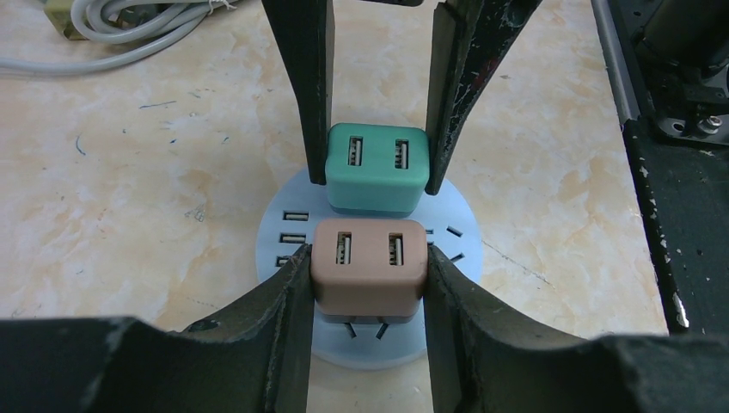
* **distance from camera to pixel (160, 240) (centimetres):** 20.7
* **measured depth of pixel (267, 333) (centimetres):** 7.2
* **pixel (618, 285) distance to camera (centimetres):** 20.6
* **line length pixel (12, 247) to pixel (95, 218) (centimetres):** 4.2
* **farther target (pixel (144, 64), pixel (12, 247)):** pixel (144, 64)
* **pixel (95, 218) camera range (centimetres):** 21.3
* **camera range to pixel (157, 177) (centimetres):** 22.9
